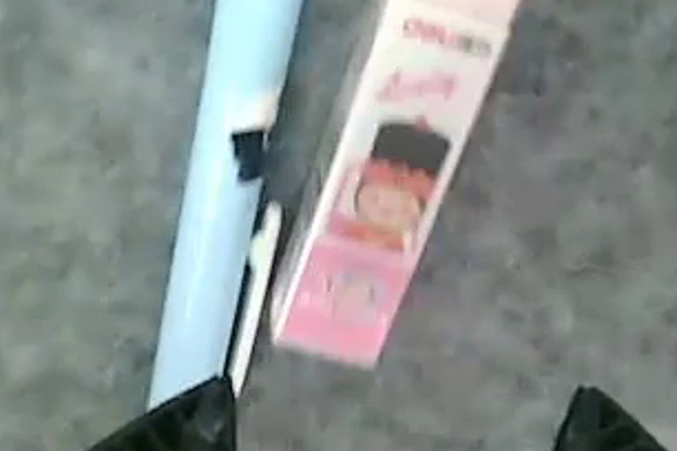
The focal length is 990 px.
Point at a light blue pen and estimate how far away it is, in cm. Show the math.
Location: (262, 58)
Opposite edges: (206, 56), (286, 72)
Size in pixels = sqrt((286 - 206)**2 + (72 - 56)**2) = 82 px
True size ~ 1.1 cm
Distance = focal length * true size / size in pixels = 990 * 1.1 / 82 = 13.3 cm
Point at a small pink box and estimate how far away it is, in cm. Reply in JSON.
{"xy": [392, 180], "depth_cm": 13.4}
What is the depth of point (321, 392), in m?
0.166
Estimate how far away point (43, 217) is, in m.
0.153
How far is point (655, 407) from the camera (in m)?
0.167
